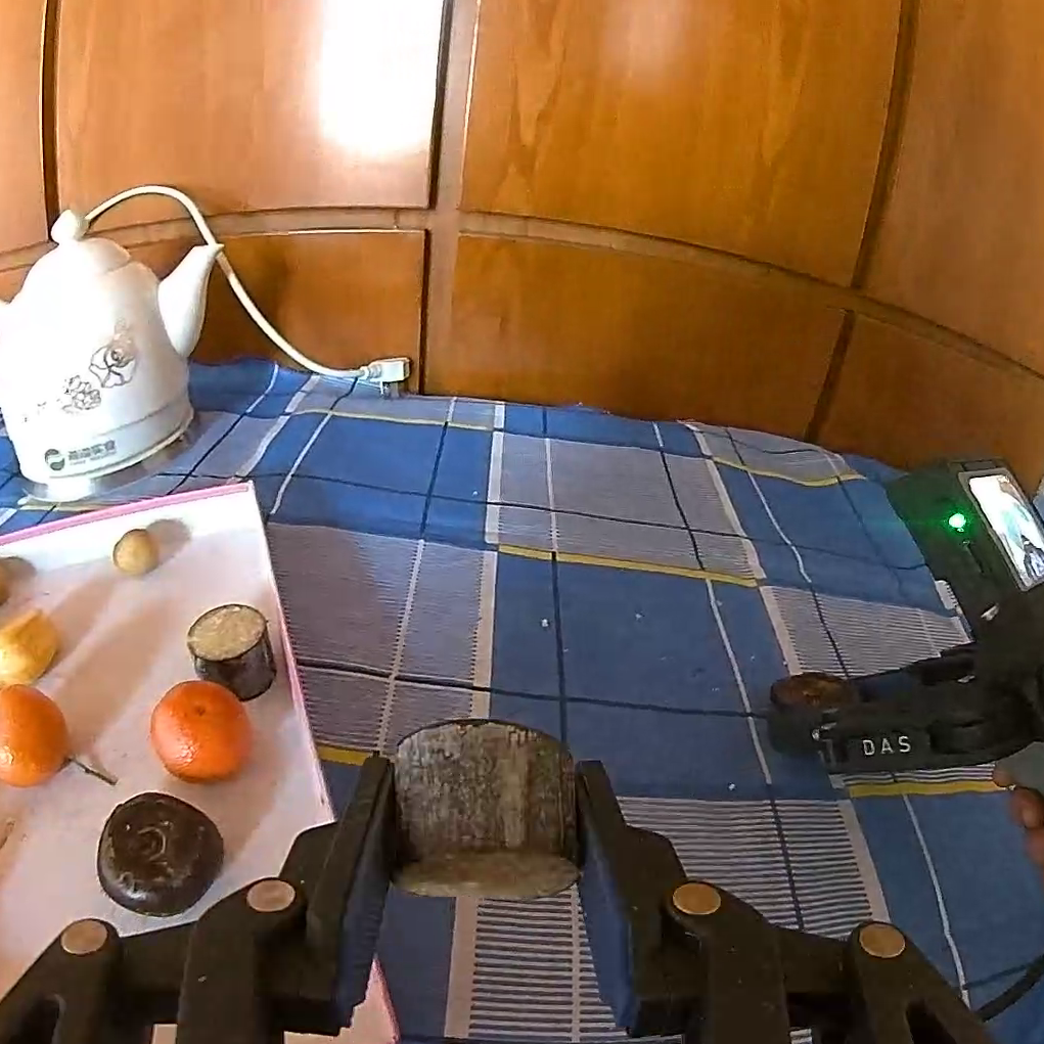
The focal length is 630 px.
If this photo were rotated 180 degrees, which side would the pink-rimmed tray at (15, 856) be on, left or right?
Right.
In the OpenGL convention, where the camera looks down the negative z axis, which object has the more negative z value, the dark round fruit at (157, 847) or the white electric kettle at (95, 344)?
The white electric kettle.
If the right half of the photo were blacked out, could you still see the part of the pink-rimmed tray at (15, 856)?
Yes.
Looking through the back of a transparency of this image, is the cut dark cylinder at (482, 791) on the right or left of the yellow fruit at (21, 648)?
Left.
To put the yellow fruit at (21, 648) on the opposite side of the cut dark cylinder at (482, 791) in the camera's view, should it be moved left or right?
Right.
